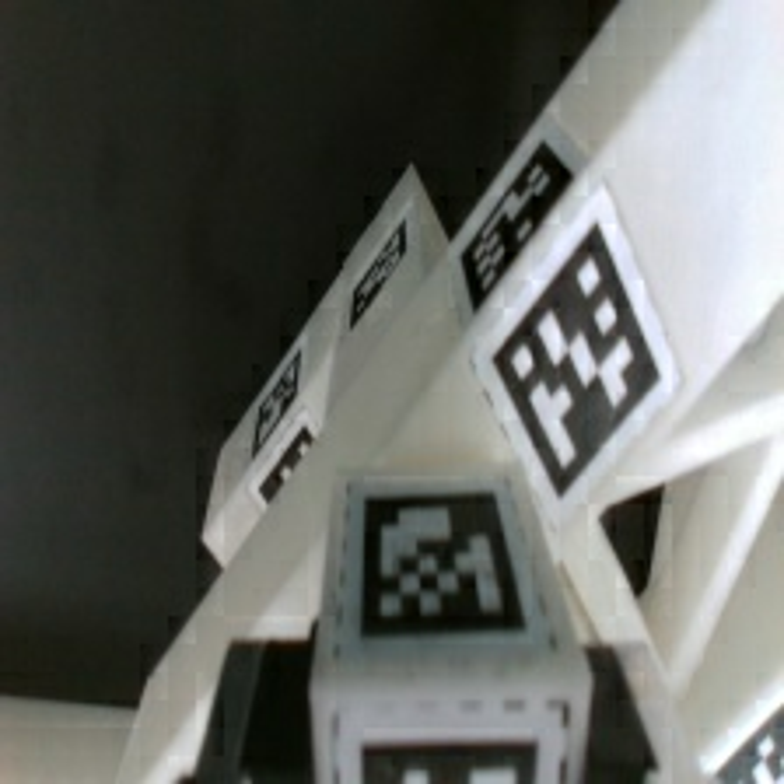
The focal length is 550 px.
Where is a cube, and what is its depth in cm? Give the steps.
Location: (446, 649)
Endpoints: (320, 630), (572, 630)
Span in pixels = 572 - 320 = 252 px
Physical span ≈ 3.0 cm
Distance = focal length · physical span / span in pixels = 550 · 3.0 / 252 = 6.5 cm
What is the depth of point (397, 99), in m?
0.178
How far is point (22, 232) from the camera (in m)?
0.184
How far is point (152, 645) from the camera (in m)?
0.225
